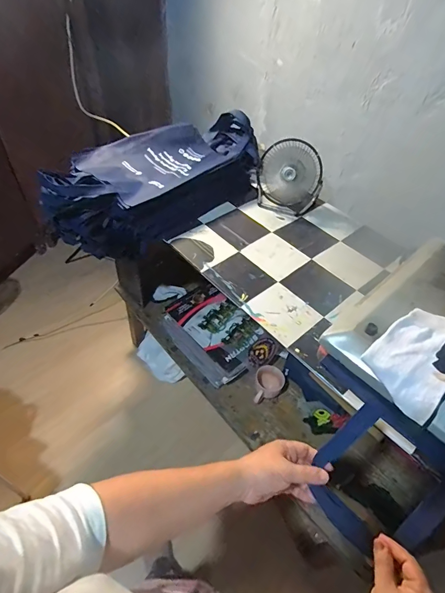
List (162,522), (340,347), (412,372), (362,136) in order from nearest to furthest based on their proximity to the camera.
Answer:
(162,522), (412,372), (340,347), (362,136)

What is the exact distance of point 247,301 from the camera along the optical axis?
0.805 metres

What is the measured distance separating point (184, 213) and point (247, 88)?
57.8 centimetres

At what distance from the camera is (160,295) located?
1.387m

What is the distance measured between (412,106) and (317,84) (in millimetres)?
295

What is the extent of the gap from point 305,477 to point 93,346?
1422 millimetres

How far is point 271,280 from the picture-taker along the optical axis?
860 mm

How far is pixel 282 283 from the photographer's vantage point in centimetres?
85.7

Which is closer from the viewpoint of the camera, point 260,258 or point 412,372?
point 412,372

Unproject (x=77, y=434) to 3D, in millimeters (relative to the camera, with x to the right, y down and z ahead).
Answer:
(-564, 538, 1352)

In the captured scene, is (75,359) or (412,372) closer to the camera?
(412,372)

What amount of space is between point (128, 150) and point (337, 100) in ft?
2.114

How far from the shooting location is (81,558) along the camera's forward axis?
292 millimetres

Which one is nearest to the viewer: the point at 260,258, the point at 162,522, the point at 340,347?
the point at 162,522

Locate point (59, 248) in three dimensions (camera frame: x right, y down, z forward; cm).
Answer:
(-90.8, -26.9, 193.6)

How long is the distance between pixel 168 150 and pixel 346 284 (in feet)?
2.313

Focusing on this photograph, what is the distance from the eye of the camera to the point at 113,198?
0.864 m

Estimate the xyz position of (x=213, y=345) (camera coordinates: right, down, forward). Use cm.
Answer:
(-3.2, 16.3, 114.9)

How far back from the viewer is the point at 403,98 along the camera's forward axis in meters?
0.910

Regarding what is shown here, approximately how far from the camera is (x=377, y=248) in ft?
3.206

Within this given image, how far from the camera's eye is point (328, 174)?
3.825 feet

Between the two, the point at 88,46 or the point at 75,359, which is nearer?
the point at 88,46

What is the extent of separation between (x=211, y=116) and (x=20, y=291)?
1.285 m
